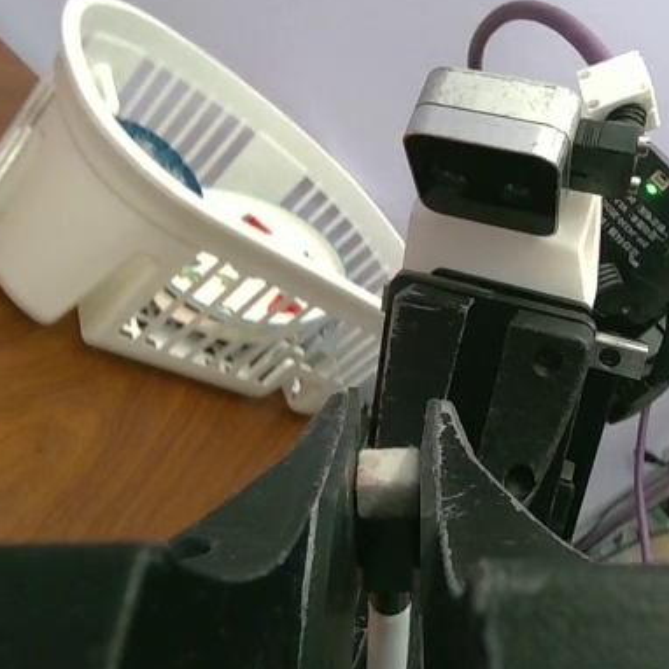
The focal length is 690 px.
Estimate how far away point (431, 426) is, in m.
0.121
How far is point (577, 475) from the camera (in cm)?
21.6
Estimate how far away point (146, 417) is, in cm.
49.9
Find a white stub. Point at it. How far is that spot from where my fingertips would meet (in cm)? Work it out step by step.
Where the fingertips would meet: pixel (393, 414), depth: about 14.8 cm
White stub: pixel (386, 489), depth: about 11.9 cm
Ahead = object depth - fingertip depth = 11.9 - 14.8 = -2.9 cm
Right of the fingertips: about 0.0 cm
Down from the fingertips: about 0.8 cm
Total distance = sqrt(ahead^2 + right^2 + down^2) = sqrt((-2.9)^2 + 0.0^2 + 0.8^2) = 3.0 cm
